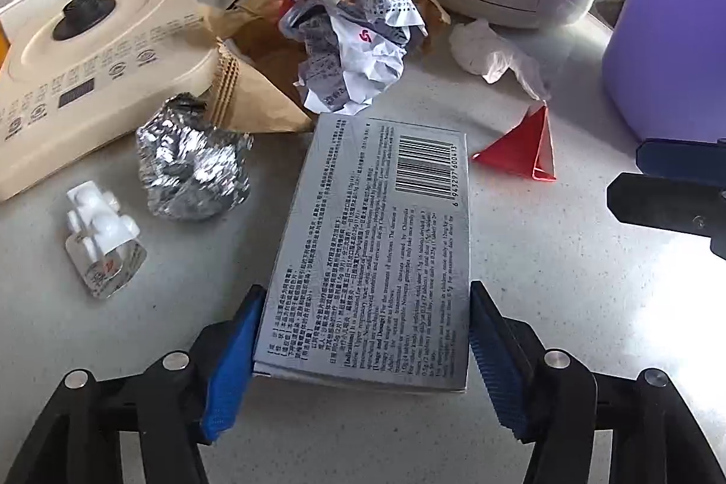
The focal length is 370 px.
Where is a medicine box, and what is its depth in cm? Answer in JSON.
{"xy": [368, 256], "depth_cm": 11.5}
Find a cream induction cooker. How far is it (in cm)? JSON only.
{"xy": [85, 72], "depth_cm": 15.4}
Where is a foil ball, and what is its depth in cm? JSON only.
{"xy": [192, 167], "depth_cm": 12.1}
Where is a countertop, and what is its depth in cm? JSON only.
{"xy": [365, 482], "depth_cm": 9.2}
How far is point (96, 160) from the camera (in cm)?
15.1
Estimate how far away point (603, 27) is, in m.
0.30
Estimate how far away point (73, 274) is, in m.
0.12
